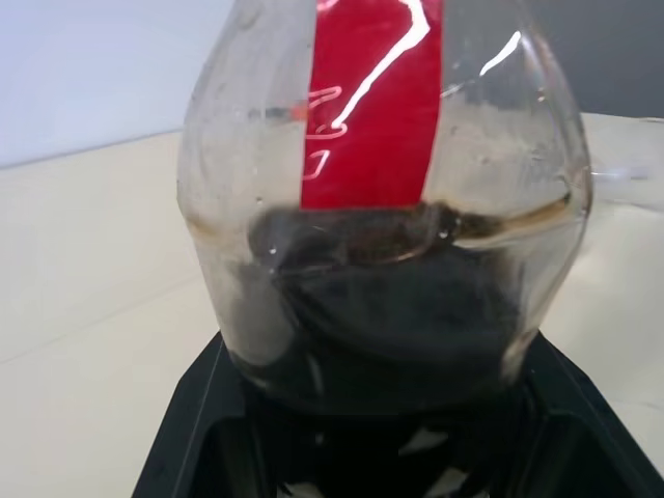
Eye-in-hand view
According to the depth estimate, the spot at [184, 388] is 69 millimeters from the camera.
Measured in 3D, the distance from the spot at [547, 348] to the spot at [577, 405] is 13 millimeters.
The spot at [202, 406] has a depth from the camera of 65 millimeters.
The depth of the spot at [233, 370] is 70 millimeters.
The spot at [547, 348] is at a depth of 77 millimeters.
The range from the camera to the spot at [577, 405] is 66 millimeters.
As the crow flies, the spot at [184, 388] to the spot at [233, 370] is 9 millimeters.
